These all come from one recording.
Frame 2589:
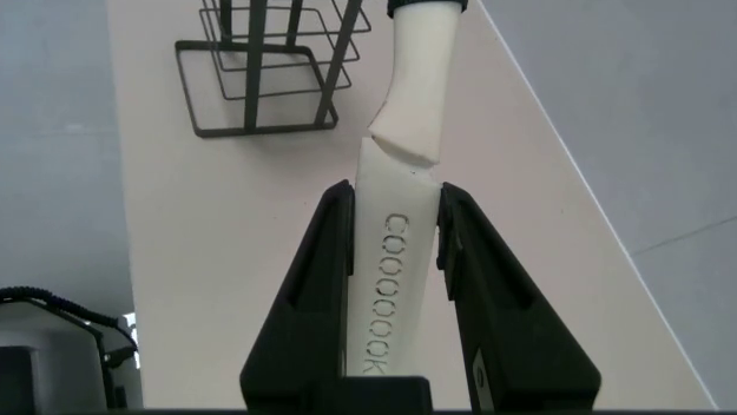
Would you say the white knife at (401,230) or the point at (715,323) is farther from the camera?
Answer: The point at (715,323)
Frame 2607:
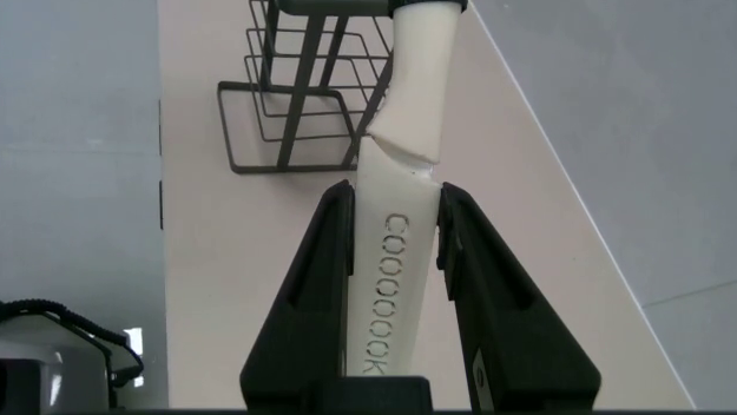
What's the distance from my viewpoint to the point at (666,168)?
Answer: ~48.0 cm
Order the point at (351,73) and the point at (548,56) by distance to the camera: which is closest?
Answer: The point at (351,73)
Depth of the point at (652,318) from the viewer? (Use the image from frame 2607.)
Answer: ~51.8 cm
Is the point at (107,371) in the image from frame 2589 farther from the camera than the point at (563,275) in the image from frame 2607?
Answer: Yes
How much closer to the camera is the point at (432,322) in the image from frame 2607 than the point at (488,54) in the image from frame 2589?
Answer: 18.3 cm
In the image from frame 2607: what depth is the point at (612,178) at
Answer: ~55.1 cm
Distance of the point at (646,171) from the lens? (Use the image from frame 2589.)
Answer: ~47.6 cm
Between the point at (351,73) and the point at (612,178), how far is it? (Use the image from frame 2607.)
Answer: ~40.1 cm
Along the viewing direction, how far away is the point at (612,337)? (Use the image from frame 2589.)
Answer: ~42.0 cm
